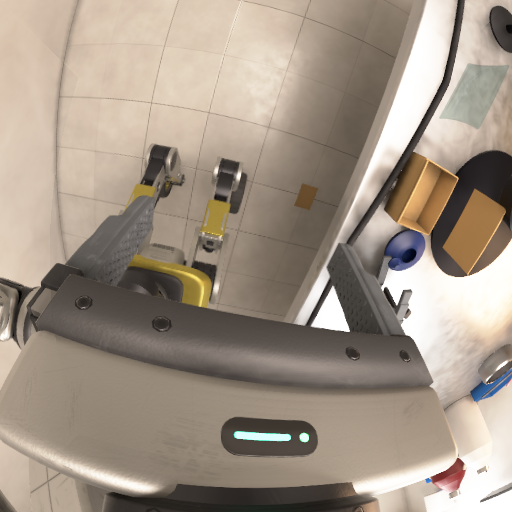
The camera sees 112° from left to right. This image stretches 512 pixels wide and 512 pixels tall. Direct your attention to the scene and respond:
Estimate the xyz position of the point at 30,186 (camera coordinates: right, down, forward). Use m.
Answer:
(-1.213, -0.374, 1.011)

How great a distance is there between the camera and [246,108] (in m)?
1.115

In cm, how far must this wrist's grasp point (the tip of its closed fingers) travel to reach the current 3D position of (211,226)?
60.3

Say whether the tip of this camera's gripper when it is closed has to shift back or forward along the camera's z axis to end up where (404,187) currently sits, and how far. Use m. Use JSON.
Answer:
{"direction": "forward", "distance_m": 0.286}

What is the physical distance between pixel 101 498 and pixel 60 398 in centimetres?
21.5

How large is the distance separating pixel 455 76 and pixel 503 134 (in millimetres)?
210

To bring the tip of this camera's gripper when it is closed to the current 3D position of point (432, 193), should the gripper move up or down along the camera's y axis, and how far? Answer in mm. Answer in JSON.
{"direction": "up", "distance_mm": 122}

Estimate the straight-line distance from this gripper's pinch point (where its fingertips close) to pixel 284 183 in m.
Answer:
1.249

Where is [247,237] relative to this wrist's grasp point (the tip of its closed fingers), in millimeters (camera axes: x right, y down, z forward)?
(-44, -94, 1364)

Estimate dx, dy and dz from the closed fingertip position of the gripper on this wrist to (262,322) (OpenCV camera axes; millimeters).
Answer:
(7, 30, -85)

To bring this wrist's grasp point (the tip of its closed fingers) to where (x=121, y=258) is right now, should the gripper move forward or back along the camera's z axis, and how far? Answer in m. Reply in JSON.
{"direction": "back", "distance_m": 0.048}

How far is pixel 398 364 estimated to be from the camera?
0.065 meters

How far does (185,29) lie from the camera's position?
87.1 cm

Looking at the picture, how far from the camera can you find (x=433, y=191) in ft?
1.529

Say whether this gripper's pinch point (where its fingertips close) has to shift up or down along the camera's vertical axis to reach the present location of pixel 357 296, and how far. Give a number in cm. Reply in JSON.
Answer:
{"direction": "down", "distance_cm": 3.3}

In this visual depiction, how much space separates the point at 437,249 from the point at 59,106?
5.933 feet

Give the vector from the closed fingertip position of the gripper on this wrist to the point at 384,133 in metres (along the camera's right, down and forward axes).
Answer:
(0.246, -0.216, 0.262)

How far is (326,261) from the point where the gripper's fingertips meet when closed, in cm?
45.4

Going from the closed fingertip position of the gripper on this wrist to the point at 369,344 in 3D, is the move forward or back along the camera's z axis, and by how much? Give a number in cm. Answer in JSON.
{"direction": "back", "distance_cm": 8.2}

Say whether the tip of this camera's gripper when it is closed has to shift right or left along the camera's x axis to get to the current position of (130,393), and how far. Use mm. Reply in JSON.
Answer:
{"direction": "left", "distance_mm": 18}
